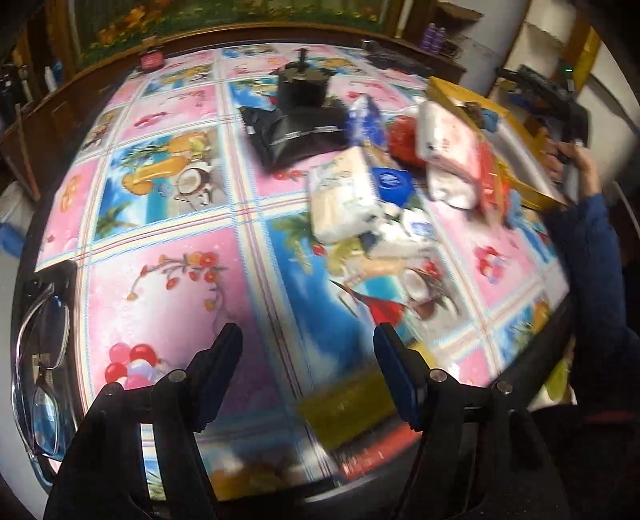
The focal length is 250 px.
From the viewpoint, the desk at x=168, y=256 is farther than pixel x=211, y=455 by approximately 52 mm.
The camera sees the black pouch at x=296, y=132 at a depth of 173 mm.
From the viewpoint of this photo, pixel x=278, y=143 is 170 mm away.
